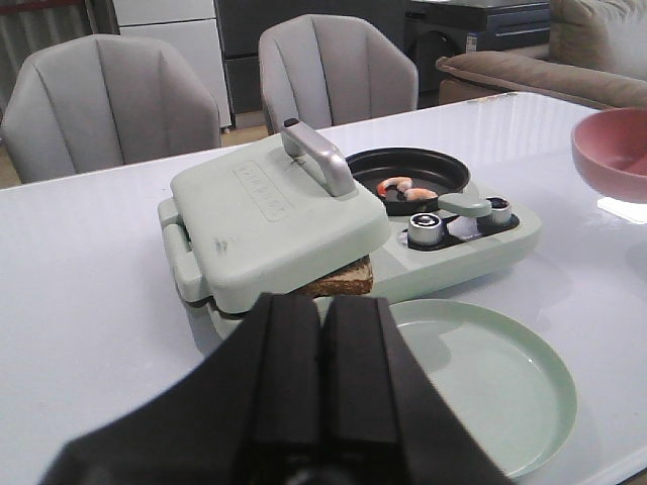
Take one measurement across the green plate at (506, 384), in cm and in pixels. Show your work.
Physical size: about 15.6 cm
Edge pixels: (442, 300), (556, 450)
Apparent size = sqrt((556 - 442)^2 + (450 - 300)^2) = 188 px
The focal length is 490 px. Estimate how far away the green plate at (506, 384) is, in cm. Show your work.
Distance from the camera = focal length * physical size / apparent size = 490 * 15.6 / 188 = 40.7 cm
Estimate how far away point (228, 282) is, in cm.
38.8
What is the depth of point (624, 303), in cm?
48.5
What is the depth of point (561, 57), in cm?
183.9
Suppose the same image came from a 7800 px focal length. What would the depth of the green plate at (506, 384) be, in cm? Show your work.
Distance from the camera = focal length * physical size / apparent size = 7800 * 15.6 / 188 = 647.2 cm
